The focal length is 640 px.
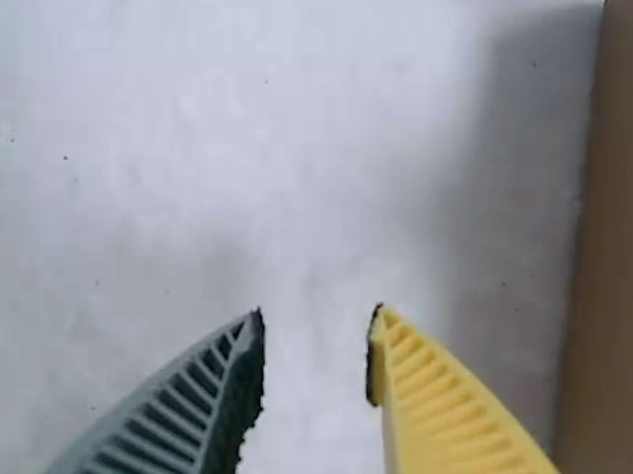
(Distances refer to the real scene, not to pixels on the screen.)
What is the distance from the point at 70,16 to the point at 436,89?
11.2cm

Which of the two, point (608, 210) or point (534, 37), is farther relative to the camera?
point (534, 37)

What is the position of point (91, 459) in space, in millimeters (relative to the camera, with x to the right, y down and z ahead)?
(-31, 31, 89)

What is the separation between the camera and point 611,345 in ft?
0.471

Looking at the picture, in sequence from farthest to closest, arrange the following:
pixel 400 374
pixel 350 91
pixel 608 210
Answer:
pixel 350 91
pixel 608 210
pixel 400 374

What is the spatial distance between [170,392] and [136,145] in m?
0.099

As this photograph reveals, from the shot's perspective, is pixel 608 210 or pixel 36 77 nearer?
pixel 608 210

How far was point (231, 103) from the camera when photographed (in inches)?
7.34

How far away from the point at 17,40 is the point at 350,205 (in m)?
0.111

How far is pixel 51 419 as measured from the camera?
0.539 ft

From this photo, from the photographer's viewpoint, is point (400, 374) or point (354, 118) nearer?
point (400, 374)

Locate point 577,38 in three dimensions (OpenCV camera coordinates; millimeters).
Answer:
(78, -59, 192)

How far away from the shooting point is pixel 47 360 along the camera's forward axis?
168mm

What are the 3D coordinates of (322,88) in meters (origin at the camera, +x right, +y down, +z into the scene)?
(0.002, -0.044, 0.188)

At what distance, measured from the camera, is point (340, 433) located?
0.164 m

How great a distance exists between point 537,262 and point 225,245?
3.37 inches

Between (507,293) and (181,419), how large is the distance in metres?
0.105

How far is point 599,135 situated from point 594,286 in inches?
1.73

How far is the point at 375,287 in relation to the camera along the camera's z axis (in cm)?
17.3

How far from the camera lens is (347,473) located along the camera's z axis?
162mm

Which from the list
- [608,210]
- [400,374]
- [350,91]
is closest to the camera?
[400,374]

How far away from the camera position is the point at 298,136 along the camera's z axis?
18.4 centimetres

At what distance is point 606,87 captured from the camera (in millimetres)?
178
